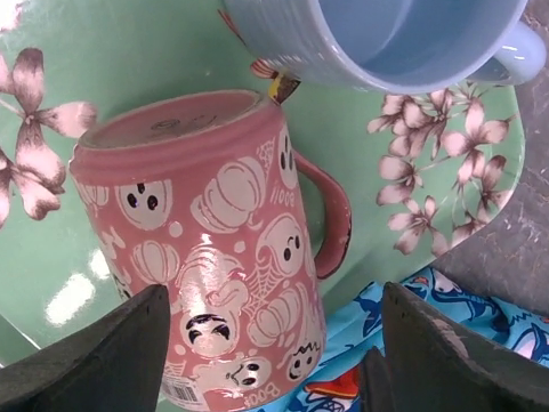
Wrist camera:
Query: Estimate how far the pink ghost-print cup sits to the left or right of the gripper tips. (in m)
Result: left by 0.021 m
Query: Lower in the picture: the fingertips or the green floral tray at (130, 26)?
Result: the fingertips
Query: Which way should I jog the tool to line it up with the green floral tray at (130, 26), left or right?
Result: left
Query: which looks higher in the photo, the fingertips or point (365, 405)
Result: the fingertips
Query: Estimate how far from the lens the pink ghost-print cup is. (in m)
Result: 0.171 m
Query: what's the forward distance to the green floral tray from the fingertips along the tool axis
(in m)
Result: 0.124 m
